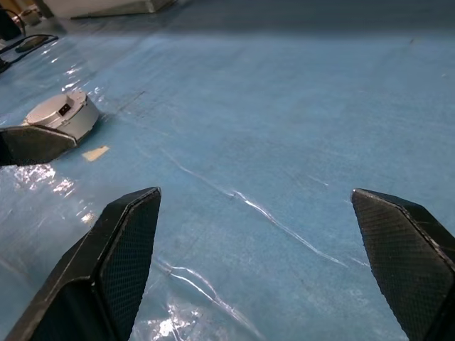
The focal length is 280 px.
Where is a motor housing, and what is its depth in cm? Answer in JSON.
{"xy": [79, 124], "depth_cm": 34.0}
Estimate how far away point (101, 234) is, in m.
0.068
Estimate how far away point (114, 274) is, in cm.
6.4
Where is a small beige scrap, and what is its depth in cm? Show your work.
Location: (94, 150)
Opposite edges: (85, 158), (108, 147)
Span in the image = √((108 − 85)² + (158 − 147)²) = 25 px
Actual span ≈ 2.9 cm
Depth = focal length × actual span / span in the image = 280 × 2.9 / 25 = 32.5 cm
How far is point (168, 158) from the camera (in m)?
0.273
